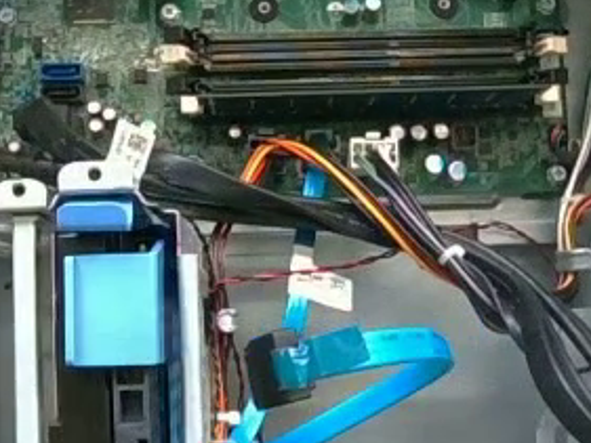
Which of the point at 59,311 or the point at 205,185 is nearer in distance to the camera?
the point at 59,311

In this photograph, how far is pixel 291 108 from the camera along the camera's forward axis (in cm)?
32.5

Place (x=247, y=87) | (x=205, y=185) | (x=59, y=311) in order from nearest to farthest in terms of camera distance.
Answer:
(x=59, y=311) → (x=205, y=185) → (x=247, y=87)

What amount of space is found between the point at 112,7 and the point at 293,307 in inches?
5.99

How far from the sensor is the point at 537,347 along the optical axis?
248 mm

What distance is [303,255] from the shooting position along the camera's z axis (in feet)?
0.963

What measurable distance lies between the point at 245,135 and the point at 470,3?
110 mm

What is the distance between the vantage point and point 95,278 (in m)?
0.194

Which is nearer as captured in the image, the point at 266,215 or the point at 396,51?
the point at 266,215

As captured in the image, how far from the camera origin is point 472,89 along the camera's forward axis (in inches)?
12.42

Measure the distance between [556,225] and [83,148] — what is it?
0.194m

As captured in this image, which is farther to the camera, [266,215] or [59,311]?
[266,215]

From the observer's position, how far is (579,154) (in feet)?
1.121

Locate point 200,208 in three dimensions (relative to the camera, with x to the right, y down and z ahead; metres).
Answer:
(-0.031, -0.004, 0.278)

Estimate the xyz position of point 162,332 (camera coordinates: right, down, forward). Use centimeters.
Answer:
(-3.1, 2.6, 19.6)

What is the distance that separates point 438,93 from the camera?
0.318 m

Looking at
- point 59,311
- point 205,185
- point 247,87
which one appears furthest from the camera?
point 247,87

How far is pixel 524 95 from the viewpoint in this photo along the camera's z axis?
32.8 centimetres

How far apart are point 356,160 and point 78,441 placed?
0.530 feet

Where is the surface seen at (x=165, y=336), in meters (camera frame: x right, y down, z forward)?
(-0.031, 0.028, 0.199)

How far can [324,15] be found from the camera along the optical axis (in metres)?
0.350

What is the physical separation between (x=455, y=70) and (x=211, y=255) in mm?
135

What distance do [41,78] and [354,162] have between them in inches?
5.09
